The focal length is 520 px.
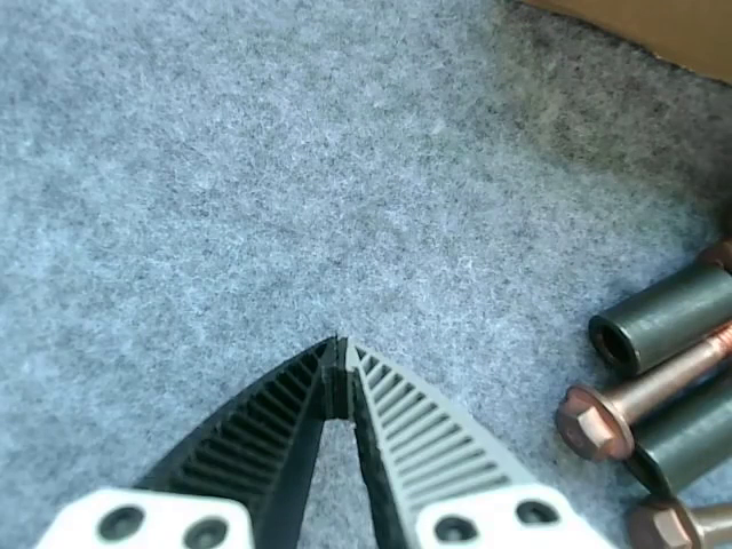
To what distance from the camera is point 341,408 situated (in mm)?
115

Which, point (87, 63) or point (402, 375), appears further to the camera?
point (87, 63)

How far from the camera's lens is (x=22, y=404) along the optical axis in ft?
0.403

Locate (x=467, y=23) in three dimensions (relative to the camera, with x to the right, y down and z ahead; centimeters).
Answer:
(2.8, -6.9, 14.2)

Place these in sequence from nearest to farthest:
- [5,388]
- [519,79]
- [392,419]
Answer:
[392,419]
[5,388]
[519,79]

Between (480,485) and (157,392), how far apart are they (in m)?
0.084

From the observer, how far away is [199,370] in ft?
0.424

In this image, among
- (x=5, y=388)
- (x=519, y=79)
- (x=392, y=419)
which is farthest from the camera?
(x=519, y=79)

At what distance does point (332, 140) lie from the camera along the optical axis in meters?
0.136

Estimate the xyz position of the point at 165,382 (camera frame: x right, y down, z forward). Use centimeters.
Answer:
(-5.0, 2.7, 12.8)

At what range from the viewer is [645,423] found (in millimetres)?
132

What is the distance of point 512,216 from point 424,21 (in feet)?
0.191

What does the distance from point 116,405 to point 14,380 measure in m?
0.024

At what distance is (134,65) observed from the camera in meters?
0.130

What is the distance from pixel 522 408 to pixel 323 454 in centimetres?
5.4

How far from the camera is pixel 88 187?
0.128m

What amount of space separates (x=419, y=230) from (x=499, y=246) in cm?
2.3

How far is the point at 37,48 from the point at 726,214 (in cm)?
18.9

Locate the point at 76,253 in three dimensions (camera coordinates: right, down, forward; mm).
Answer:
(-71, -5, 127)

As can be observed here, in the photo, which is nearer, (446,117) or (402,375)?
(402,375)

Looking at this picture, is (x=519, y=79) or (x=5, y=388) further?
(x=519, y=79)

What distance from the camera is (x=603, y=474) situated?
14.1 cm

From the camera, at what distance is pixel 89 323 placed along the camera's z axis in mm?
126
